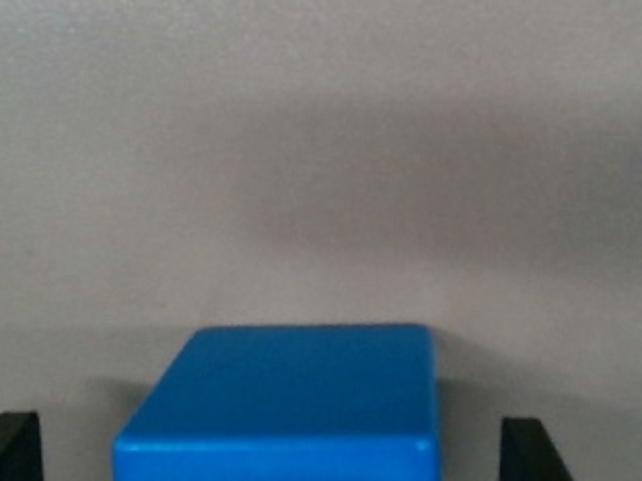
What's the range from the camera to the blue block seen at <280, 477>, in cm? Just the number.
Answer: 12
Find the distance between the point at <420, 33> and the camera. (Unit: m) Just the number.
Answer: 0.15
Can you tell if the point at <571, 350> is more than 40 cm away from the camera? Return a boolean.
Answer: false
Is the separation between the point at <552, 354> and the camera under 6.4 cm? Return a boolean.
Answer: false
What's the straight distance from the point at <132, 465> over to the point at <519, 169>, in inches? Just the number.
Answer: 3
